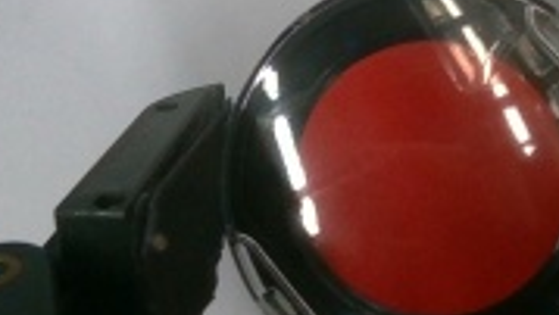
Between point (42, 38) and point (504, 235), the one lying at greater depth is point (42, 38).
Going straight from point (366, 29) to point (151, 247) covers 3.7 centimeters.
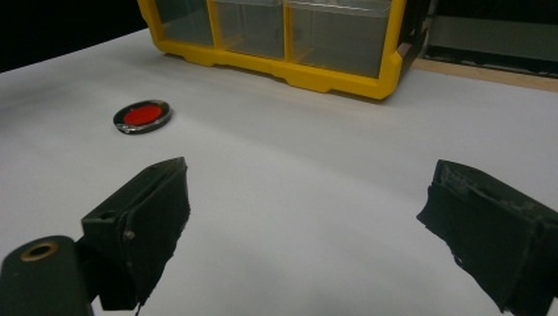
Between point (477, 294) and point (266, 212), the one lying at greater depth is point (266, 212).
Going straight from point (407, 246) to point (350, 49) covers 21.8 centimeters.
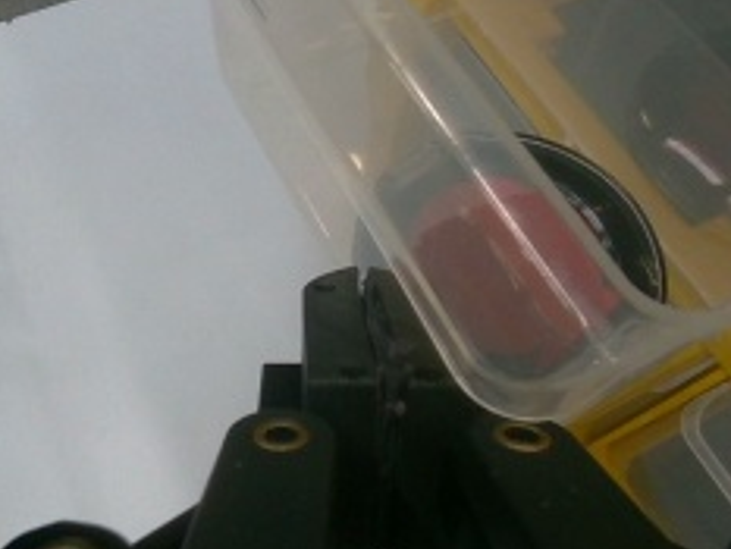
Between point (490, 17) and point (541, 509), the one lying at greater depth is point (490, 17).
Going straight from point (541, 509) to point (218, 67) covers 30.1 centimeters.
